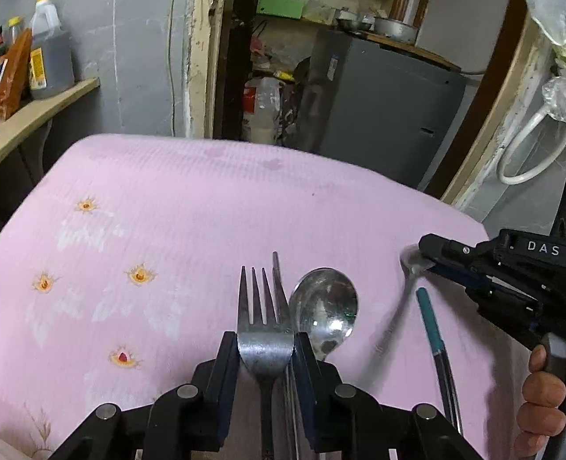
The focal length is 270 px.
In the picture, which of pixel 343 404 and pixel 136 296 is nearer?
pixel 343 404

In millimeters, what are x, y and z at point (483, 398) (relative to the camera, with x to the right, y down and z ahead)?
(144, 107, 122)

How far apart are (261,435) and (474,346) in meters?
0.164

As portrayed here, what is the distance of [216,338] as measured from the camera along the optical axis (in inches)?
4.86

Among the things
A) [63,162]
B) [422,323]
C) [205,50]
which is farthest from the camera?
[205,50]

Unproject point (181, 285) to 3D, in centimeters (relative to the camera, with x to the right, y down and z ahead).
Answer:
(-5.5, 2.9, 13.8)

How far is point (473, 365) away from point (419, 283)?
7.5 cm

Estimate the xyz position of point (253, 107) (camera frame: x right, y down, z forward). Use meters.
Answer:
(-0.142, -0.641, 1.309)

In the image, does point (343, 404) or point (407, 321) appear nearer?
point (343, 404)

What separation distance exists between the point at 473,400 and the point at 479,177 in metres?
0.663

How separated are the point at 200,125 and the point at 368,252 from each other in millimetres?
502

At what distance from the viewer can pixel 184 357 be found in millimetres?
113

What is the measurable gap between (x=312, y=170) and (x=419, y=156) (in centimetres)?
94.2

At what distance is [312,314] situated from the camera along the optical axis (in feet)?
0.417

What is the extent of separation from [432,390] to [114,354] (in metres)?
0.179

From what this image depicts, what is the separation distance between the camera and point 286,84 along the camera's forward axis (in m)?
1.383

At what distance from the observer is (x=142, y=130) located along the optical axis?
1.739 feet

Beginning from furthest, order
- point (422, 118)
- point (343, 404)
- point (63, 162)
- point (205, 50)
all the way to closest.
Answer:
1. point (422, 118)
2. point (205, 50)
3. point (63, 162)
4. point (343, 404)

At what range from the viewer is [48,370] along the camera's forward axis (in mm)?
85

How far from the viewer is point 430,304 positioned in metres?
0.165

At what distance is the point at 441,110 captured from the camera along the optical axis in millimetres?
817

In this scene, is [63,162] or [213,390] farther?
[63,162]

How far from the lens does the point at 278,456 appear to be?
0.090 metres
